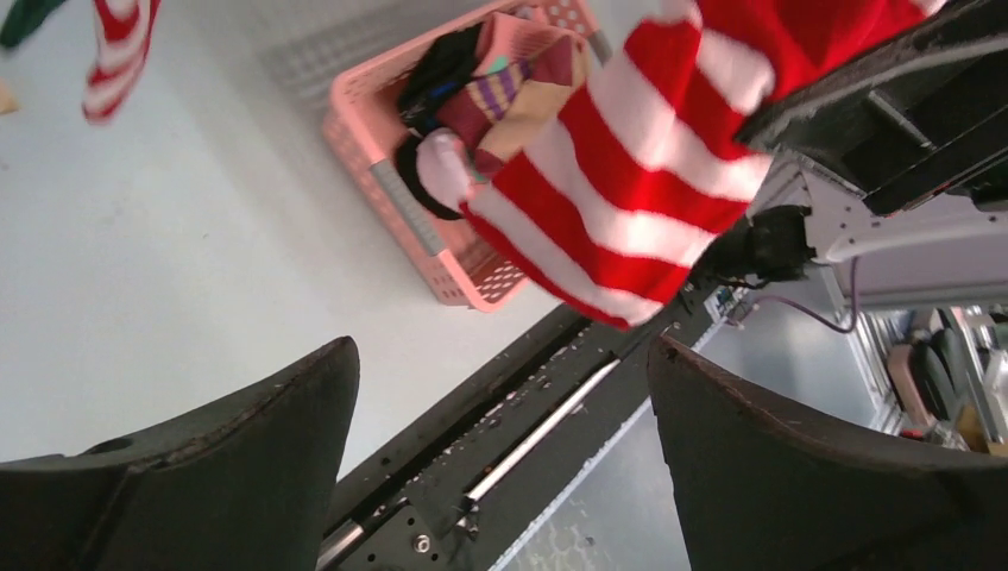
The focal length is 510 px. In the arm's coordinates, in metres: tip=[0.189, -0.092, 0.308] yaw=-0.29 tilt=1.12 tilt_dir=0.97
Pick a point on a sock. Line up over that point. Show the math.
Sock: pixel (667, 180)
Going straight down, the gripper lands at: (301, 357)
Error right in the picture ≈ 0.033 m
Error up in the picture ≈ 0.046 m
Picture right, in the arm's axes = (cos(yaw), sin(yaw)) = (cos(-0.29), sin(-0.29)) = (0.958, -0.286)
Picture up, in the arm's axes = (-sin(yaw), cos(yaw)) = (0.286, 0.958)
Move = error right × picture right + error up × picture up = 0.033 × (0.958, -0.286) + 0.046 × (0.286, 0.958) = (0.045, 0.035) m
Target = tip + move = (0.189, -0.092) + (0.045, 0.035) = (0.234, -0.057) m
Distance to move = √(0.045² + 0.035²) = 0.057 m
Lined up before the move (within 0.02 m)? 0.057 ≥ 0.02, so no
